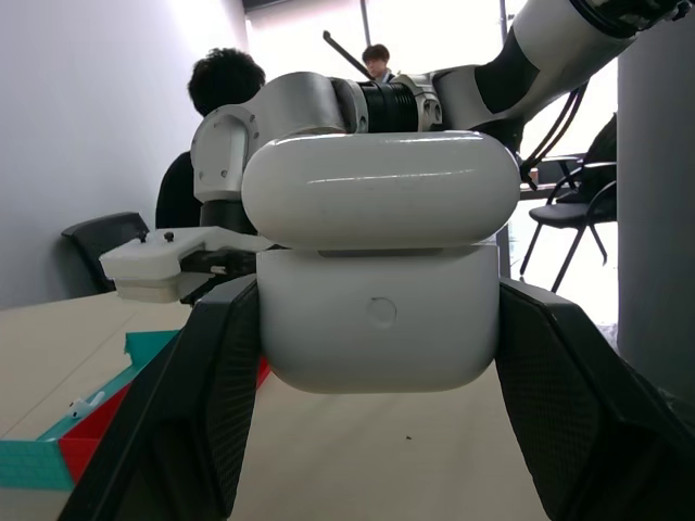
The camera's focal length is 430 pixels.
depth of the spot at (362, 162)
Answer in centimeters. 7.7 centimeters.
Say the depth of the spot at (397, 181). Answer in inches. 3.0 inches.
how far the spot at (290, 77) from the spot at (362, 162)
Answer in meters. 0.220 meters.
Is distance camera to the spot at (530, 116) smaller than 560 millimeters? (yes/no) Yes.
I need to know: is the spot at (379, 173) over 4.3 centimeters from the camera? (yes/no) Yes.
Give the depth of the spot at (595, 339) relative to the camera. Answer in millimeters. 66 millimeters.
